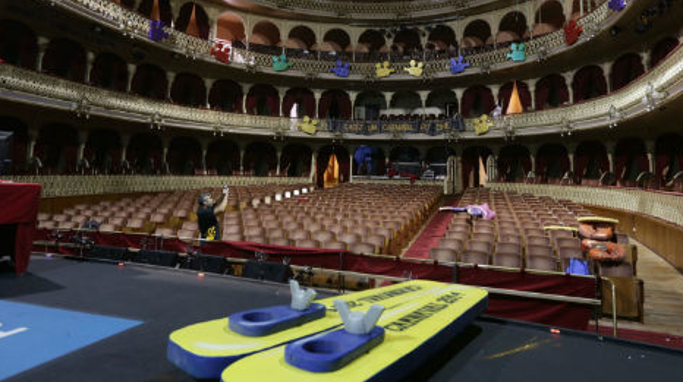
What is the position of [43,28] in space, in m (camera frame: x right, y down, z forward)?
(-10.68, -5.89, 14.72)

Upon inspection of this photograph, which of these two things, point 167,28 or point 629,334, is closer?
point 629,334

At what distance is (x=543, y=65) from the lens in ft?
59.4

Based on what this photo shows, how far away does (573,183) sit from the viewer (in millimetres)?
16599

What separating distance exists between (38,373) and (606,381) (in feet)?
9.61

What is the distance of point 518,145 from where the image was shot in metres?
20.0

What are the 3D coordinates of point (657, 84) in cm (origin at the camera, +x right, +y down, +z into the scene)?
(831, -281, 993)

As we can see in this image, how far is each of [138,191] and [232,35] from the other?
1142cm

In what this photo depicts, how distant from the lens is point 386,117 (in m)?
22.8

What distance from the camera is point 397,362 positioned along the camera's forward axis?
1878 mm

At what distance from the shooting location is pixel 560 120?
623 inches

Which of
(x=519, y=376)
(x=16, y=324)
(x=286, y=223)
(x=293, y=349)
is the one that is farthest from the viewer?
(x=286, y=223)

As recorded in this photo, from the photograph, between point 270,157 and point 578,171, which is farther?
point 270,157

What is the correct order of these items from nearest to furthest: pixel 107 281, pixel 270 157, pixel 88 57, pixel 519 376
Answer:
pixel 519 376 → pixel 107 281 → pixel 88 57 → pixel 270 157

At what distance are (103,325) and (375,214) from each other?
7694 mm

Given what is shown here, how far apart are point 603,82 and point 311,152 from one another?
15.0 metres

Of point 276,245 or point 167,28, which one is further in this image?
point 167,28

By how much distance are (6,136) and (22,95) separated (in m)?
10.1

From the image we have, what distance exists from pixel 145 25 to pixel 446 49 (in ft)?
50.2

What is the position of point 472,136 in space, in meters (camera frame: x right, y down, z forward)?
(6.47, -2.68, 19.22)

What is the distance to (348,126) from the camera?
70.2 ft

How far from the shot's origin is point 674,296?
20.1 ft

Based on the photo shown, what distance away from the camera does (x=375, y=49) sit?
24.9 meters
